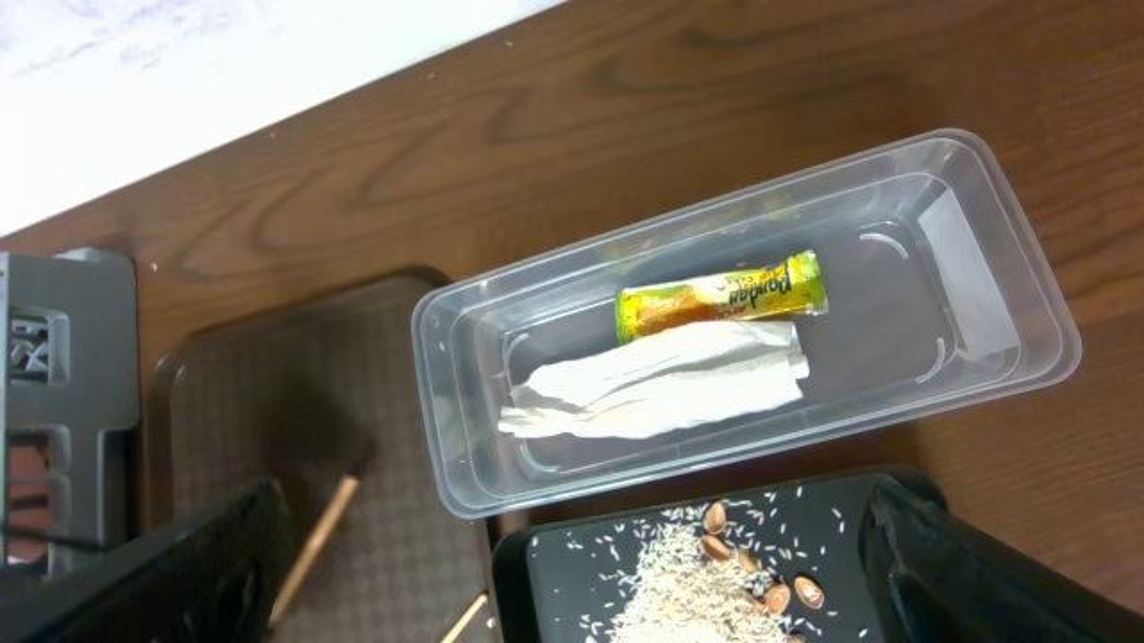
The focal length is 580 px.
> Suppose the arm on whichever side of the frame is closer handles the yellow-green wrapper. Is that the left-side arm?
No.
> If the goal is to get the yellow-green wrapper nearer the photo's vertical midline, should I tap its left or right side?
Right.
